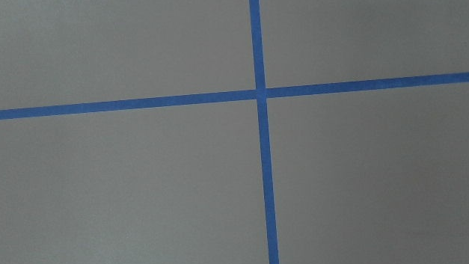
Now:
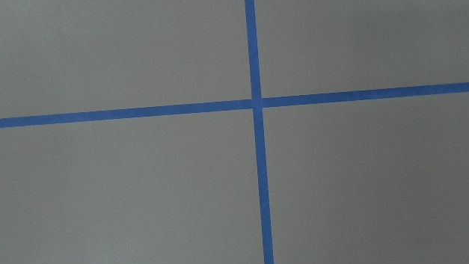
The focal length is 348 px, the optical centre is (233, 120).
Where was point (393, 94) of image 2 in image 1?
[400, 84]
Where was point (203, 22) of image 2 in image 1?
[205, 11]
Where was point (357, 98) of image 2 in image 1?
[363, 88]
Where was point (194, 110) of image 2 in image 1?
[197, 101]
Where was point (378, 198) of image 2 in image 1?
[384, 190]
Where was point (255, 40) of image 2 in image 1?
[259, 29]
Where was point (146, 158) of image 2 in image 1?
[148, 149]
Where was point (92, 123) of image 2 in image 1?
[93, 114]
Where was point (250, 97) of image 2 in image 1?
[254, 87]
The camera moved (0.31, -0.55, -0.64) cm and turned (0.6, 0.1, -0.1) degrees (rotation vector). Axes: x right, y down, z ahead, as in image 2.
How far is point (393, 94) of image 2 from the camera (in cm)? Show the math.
Same point in image 1: (400, 84)
Lens distortion: small
Corrected for the turn = (400, 84) rotated by (-0.6, -0.1, 0.1) degrees = (399, 88)
Disparity in x = 399 - 393 = 6 px, too small to triangulate
Depth ≈ 35.5 cm
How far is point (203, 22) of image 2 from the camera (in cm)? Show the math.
Same point in image 1: (205, 11)
Lens distortion: small
Corrected for the turn = (205, 11) rotated by (-0.6, -0.1, 0.1) degrees = (205, 15)
Disparity in y = 15 - 22 = -7 px, too small to triangulate
Depth ≈ 36.3 cm
